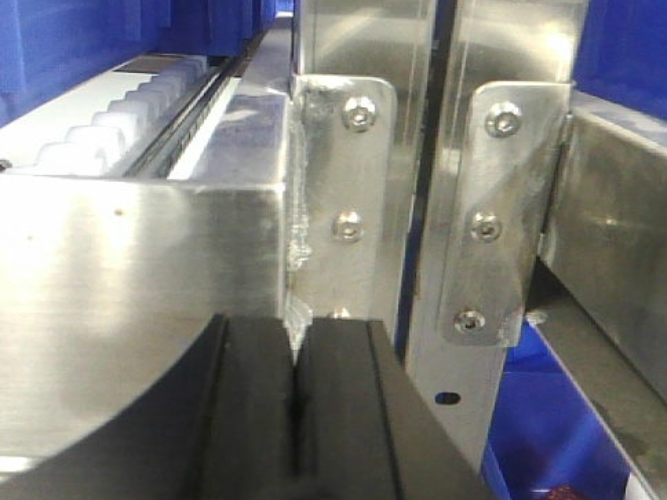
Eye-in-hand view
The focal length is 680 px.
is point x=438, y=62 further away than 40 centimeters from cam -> no
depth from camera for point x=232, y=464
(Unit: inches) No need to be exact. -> 3 inches
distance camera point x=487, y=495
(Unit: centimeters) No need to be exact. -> 7 centimeters
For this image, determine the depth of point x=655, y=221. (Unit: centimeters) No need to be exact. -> 23 centimeters
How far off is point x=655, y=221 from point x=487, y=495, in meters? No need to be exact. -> 0.19 meters
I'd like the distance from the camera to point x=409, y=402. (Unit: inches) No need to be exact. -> 4 inches
